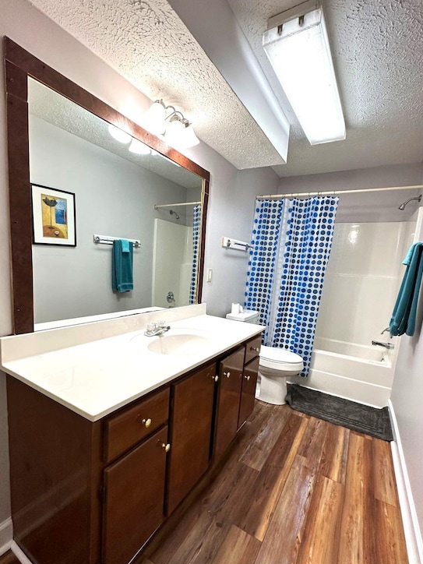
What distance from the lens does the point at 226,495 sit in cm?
136

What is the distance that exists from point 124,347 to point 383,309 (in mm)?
2962

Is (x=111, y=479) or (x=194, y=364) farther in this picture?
(x=194, y=364)

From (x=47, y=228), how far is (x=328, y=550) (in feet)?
6.40

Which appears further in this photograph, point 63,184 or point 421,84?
point 421,84

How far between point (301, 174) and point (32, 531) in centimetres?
371

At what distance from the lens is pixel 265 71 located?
1.64 metres

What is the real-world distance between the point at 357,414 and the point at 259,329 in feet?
4.63

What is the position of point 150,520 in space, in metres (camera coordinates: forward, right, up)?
(0.95, -0.25, -0.97)

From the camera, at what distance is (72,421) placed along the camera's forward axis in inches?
28.8

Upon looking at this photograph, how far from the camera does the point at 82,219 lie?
1.28m

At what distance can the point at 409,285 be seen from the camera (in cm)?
173

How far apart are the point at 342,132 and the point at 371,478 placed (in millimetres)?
2421

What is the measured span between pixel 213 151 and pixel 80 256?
4.60 feet

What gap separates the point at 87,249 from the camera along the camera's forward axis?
131 cm

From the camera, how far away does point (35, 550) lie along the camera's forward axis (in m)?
0.90

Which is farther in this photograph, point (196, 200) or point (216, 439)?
point (196, 200)

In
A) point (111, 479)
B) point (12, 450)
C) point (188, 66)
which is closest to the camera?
point (111, 479)

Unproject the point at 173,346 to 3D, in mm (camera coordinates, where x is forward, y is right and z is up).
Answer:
(1529, -239, -402)

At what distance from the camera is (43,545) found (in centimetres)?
86

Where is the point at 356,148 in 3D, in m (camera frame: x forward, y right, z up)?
(2.51, 1.31, 1.20)

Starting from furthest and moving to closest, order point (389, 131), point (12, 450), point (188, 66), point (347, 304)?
point (347, 304)
point (389, 131)
point (188, 66)
point (12, 450)

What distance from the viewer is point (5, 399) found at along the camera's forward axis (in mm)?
971
